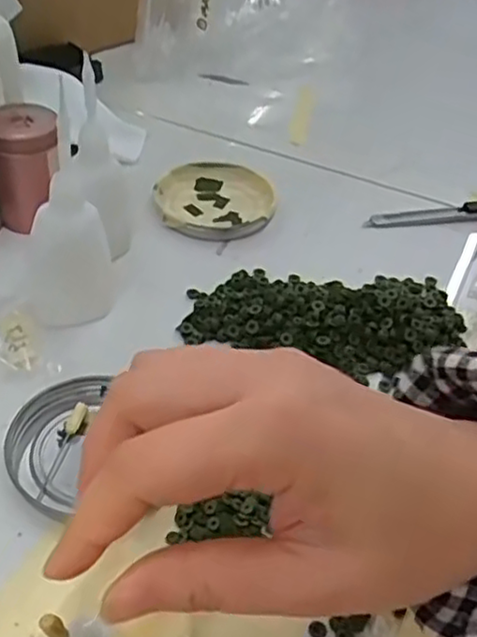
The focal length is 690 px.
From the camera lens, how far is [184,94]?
2.017 feet

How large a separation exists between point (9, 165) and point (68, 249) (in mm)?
91

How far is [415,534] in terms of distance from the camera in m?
0.172

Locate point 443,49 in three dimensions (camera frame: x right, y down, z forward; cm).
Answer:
(28.8, -37.7, 103.1)

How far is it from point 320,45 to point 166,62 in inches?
6.78

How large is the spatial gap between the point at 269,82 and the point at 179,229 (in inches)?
11.03

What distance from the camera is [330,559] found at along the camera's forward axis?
0.581ft

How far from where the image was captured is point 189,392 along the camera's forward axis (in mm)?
190

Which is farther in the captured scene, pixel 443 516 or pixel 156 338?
pixel 156 338

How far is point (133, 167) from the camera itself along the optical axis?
1.637 feet

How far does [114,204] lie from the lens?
395mm

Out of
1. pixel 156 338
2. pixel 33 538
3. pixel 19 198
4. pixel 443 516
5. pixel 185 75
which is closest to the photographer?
pixel 443 516

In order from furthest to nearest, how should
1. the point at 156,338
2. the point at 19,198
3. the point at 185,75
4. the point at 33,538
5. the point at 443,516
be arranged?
1. the point at 185,75
2. the point at 19,198
3. the point at 156,338
4. the point at 33,538
5. the point at 443,516

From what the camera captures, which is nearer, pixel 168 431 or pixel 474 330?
pixel 168 431

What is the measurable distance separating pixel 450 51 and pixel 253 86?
1.701ft

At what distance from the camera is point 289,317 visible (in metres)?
0.372

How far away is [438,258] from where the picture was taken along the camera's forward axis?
50.4 centimetres

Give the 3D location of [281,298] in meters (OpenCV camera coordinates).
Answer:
(0.023, -0.010, 0.380)

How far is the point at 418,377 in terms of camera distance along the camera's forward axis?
0.245 m

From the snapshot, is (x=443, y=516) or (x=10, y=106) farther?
(x=10, y=106)

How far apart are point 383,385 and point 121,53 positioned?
0.386 m

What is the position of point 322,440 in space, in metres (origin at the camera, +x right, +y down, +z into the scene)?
(0.021, 0.031, 0.173)

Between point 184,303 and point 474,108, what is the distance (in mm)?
901
